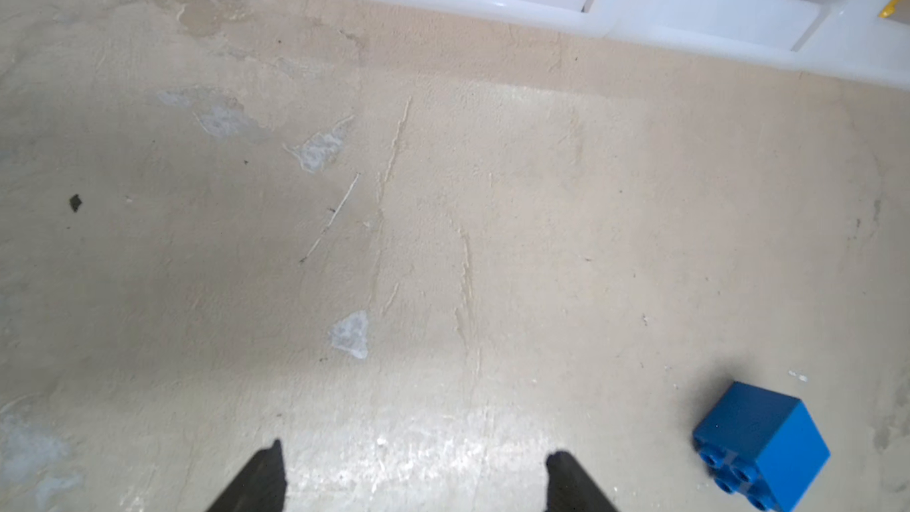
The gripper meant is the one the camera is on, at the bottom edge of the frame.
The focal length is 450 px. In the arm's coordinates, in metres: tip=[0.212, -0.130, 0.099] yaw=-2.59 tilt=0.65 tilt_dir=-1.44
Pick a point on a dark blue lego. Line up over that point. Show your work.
Dark blue lego: pixel (757, 440)
Going straight down, the gripper lands at: (345, 388)
Offset right in the image ≈ 0.184 m
Offset up in the image ≈ -0.029 m
Image right, in the arm's axes = (cos(yaw), sin(yaw)) = (cos(-2.59), sin(-2.59)) = (-0.852, -0.524)
Image up, in the arm's axes = (-sin(yaw), cos(yaw)) = (0.524, -0.852)
Move = offset right · image right + offset up · image up = 0.184 · (-0.852, -0.524) + (-0.029) · (0.524, -0.852) = (-0.172, -0.072) m
New position = tip + move = (0.212, -0.130) + (-0.172, -0.072) = (0.040, -0.202) m
Distance to move = √((-0.172)² + (-0.072)²) = 0.186 m
Lined up before moving (within 0.02 m)? 0.186 ≥ 0.02, so no
